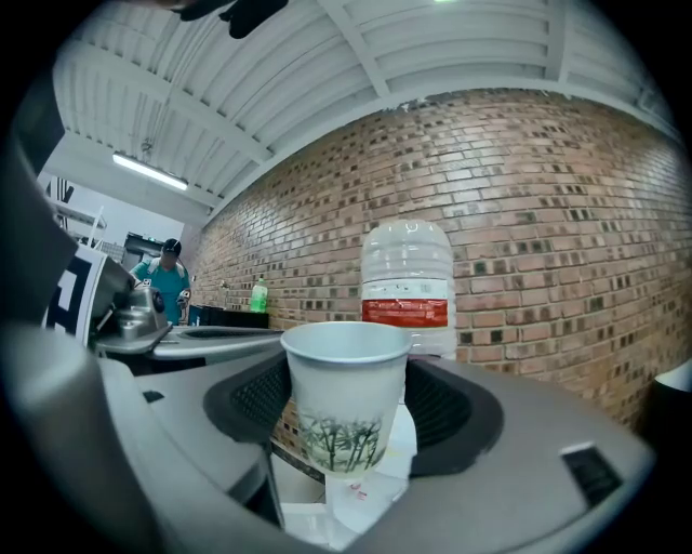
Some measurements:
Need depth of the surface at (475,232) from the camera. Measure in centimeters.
51.2cm.
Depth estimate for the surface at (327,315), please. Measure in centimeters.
76.1cm.
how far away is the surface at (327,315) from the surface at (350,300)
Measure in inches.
5.7in.
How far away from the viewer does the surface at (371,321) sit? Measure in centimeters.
34.7cm.
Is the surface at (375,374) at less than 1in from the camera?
No.
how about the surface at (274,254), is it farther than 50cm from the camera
Yes.
